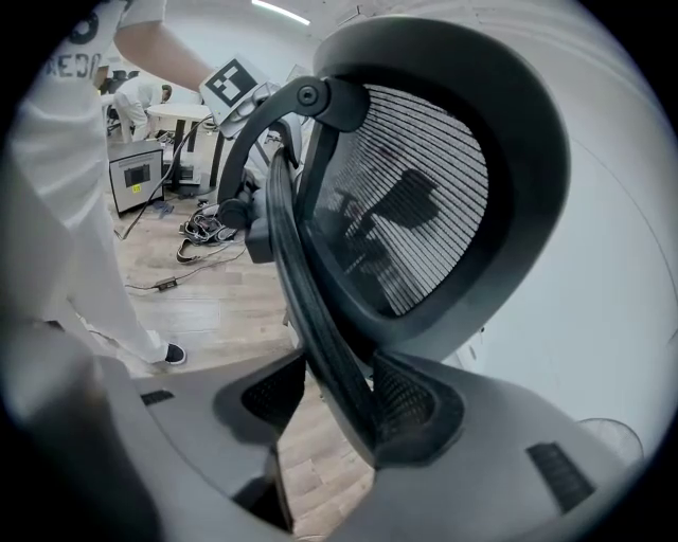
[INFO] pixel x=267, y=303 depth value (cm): 106.3
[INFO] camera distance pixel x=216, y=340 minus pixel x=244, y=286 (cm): -29.0
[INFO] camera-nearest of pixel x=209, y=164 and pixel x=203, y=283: pixel x=203, y=283
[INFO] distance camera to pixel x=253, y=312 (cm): 96.3
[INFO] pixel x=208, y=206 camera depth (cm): 109.5
